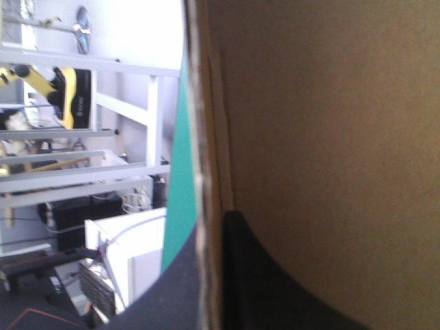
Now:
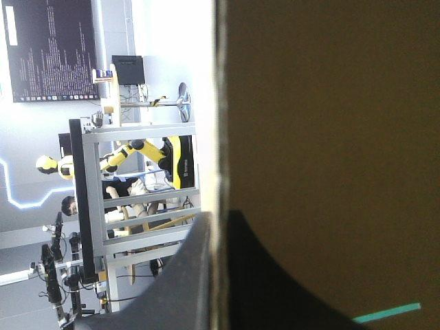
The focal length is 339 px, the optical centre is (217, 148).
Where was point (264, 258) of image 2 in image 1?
on the gripper
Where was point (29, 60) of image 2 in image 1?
out of view
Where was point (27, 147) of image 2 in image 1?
out of view
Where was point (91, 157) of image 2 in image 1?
out of view
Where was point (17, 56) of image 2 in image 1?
out of view
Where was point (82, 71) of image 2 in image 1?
out of view
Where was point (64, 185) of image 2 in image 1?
out of view
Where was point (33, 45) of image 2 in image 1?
out of view
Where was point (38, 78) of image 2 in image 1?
out of view
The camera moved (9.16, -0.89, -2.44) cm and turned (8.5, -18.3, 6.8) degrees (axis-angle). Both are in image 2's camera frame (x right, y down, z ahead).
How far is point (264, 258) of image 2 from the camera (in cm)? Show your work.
Same point in image 1: it moves with the camera, so can't triangulate
Depth by eye: about 8.5 cm
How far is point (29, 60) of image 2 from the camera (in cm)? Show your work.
Same point in image 1: out of view, so can't triangulate
Depth by eye: about 426.3 cm
